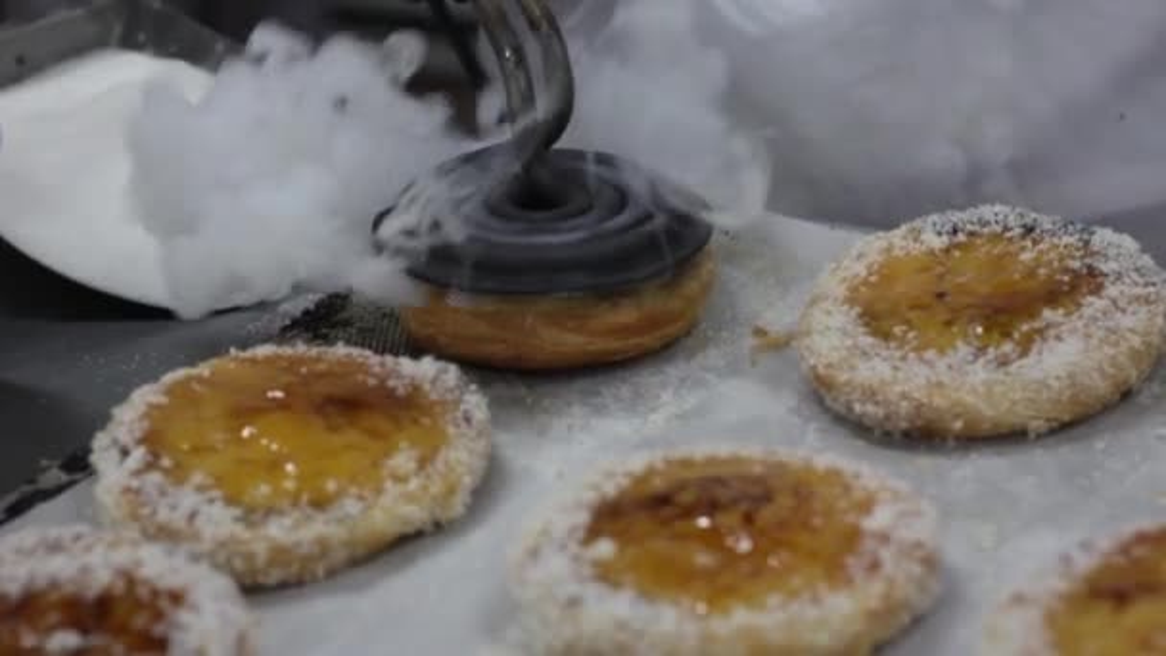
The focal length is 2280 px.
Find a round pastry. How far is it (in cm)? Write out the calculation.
Position in the image: (292, 459)
Edge pixels: (96, 474), (488, 440)
Size in pixels = sqrt((488 - 96)^2 + (474 - 440)^2) = 393 px
True size ≈ 9.9 cm
Distance from the camera = focal length * true size / size in pixels = 2280 * 9.9 / 393 = 57.4 cm
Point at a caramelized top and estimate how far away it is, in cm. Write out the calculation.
Position in the image: (292, 430)
Edge pixels: (142, 438), (445, 422)
Size in pixels = sqrt((445 - 142)^2 + (438 - 422)^2) = 303 px
True size ≈ 7.8 cm
Distance from the camera = focal length * true size / size in pixels = 2280 * 7.8 / 303 = 58.7 cm
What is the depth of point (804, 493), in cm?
54.7
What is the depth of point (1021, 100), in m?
0.754
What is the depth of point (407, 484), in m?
0.568
